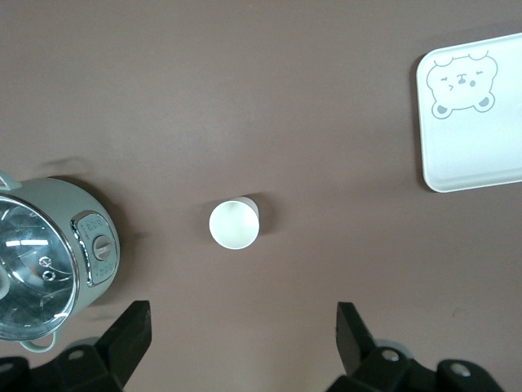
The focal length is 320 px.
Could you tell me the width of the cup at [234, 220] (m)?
Approximately 0.077 metres.
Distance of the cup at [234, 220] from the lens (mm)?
That's 479 millimetres.
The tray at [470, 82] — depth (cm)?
I'd say 48.4 centimetres.
